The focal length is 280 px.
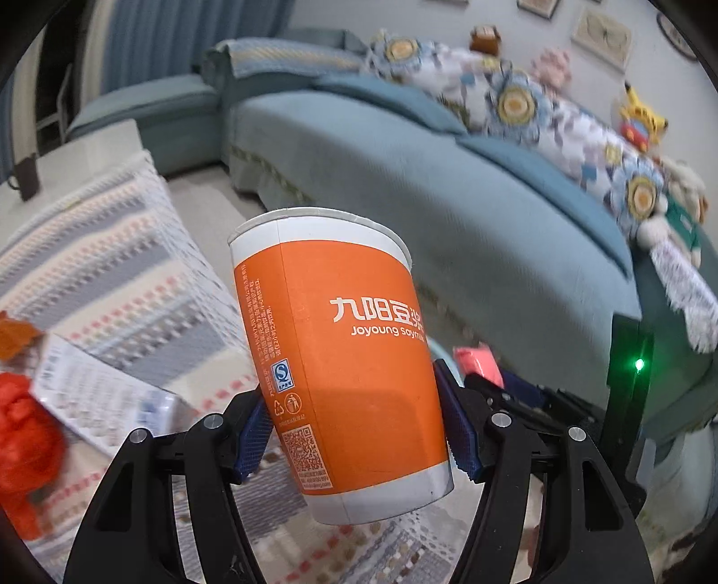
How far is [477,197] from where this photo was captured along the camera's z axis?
50.3cm

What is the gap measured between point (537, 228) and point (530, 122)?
55.7cm

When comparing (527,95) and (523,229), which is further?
(527,95)

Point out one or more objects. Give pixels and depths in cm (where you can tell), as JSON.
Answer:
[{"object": "orange paper cup", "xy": [341, 360], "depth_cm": 8.5}, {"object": "striped tablecloth", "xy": [117, 270]}, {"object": "white printed box", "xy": [99, 395]}, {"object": "crumpled red bag", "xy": [23, 440]}]

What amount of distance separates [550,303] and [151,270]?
0.58 m

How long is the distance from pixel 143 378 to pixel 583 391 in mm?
676

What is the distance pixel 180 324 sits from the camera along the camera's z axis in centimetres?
18.7

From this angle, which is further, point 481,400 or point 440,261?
point 440,261

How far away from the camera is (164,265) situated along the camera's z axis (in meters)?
0.22

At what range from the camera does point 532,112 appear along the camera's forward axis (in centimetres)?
66.9

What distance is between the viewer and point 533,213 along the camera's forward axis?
0.53m

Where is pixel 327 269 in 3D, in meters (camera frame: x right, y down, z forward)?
(-0.011, -0.010, 0.093)

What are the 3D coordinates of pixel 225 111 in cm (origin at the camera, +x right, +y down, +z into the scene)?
(-56.3, -78.2, 86.6)

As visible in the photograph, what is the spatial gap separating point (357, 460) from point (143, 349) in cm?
18.6

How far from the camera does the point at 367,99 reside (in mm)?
843

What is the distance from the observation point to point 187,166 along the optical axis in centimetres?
101.0

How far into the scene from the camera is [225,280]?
73.4cm

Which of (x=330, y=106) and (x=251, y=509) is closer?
(x=251, y=509)
